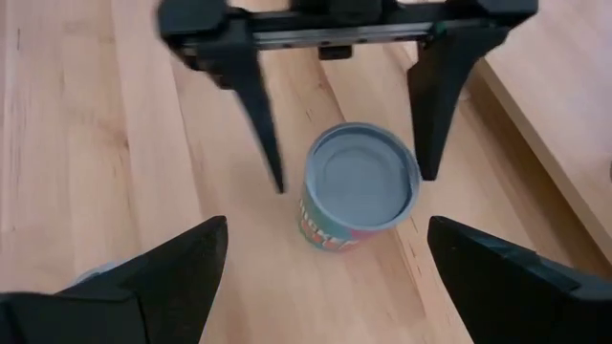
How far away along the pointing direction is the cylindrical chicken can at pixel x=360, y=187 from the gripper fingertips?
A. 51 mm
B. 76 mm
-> A
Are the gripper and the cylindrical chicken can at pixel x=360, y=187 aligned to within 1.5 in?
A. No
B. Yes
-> B
